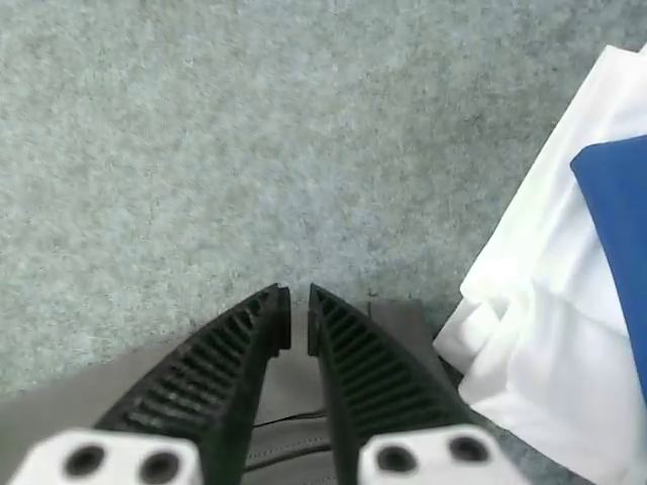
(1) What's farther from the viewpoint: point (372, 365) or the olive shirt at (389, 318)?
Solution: the olive shirt at (389, 318)
